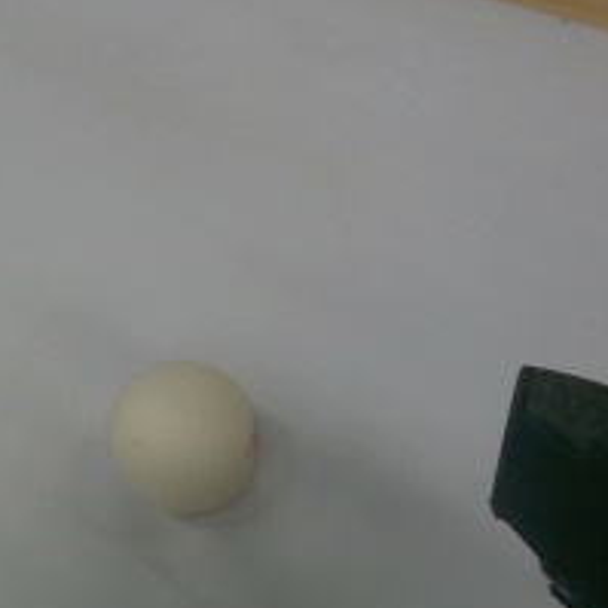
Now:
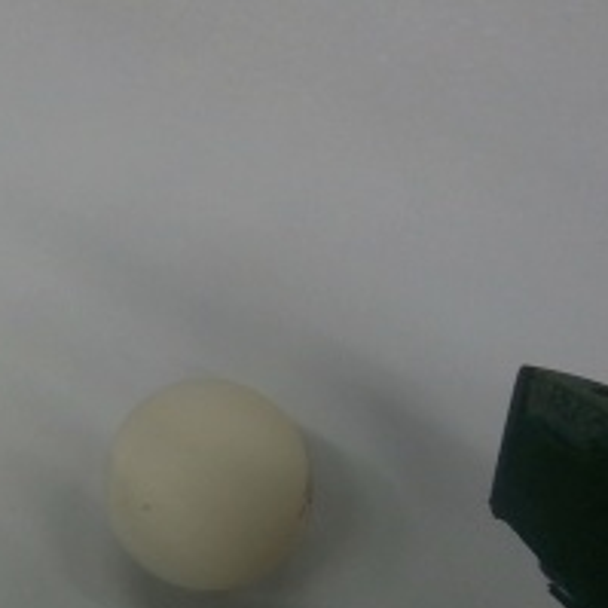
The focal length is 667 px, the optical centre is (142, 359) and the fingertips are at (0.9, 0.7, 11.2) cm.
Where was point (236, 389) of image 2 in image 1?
[208, 369]
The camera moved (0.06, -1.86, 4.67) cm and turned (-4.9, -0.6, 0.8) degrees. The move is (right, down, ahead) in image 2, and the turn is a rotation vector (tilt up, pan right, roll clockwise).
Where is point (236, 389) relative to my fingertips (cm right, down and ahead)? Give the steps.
Match in image 1: (208, 369)
Lens distortion: small
Corrected for the turn = (208, 369) rotated by (4.9, 0.6, -0.8) degrees = (215, 311)
Parallax in y = 311 − 389 = -78 px
Pixels from centre = 311 − 359 = -48 px
Depth = (focal length × move down − pixels from centre × move ahead) / parallax = (667 × (-1.86) − (-48) × 4.67) / (-78) = (-1240.62 − (-224.16)) / (-78) = -1016.46 / (-78) = 13.0 cm
Right of the camera = (x − centre x) × depth / focal length = (236 − 142) × 13.0 / 667 = 1.8 cm
Down from the camera = (y − centre y) × depth / focal length = (389 − 359) × 13.0 / 667 = 0.6 cm
From the fingertips = (right, down, depth) − fingertips = (1.8, 0.6, 13.0) − (0.9, 0.7, 11.2) = (0.9, -0.1, 1.8) cm
Between the fingers? no
